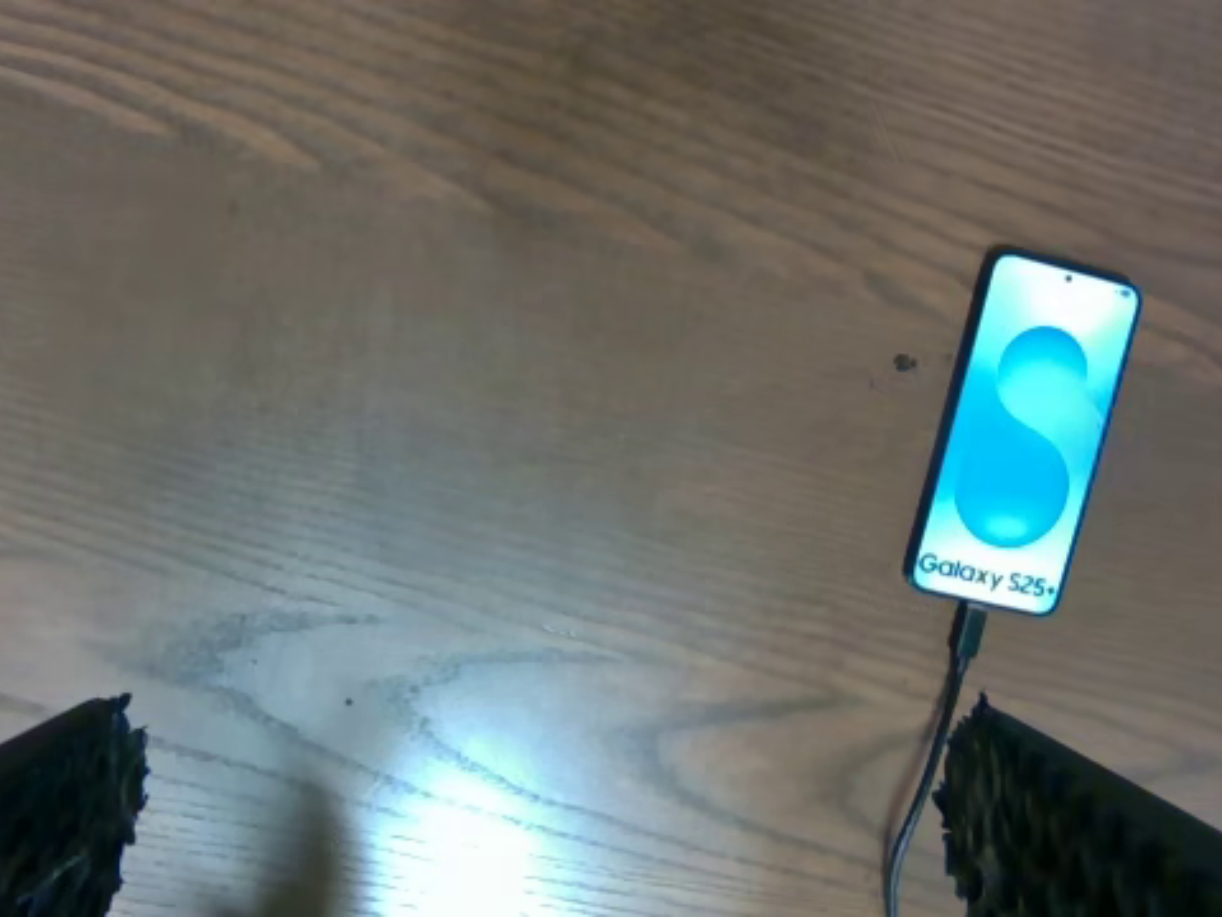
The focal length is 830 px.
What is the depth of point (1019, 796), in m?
0.081
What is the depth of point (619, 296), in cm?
36.3
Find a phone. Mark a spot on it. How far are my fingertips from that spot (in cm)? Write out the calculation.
Where the fingertips would meet: pixel (540, 752), depth ≈ 9.5 cm
Phone: pixel (1055, 317), depth ≈ 37.2 cm
Forward = object depth − fingertip depth = 37.2 − 9.5 = 27.7 cm
Right of the fingertips ≈ 23.1 cm
Down from the fingertips ≈ -9.8 cm
Total distance = √(forward² + right² + down²) = √(27.7² + 23.1² + (-9.8)²) = 37.4 cm
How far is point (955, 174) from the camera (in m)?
0.371
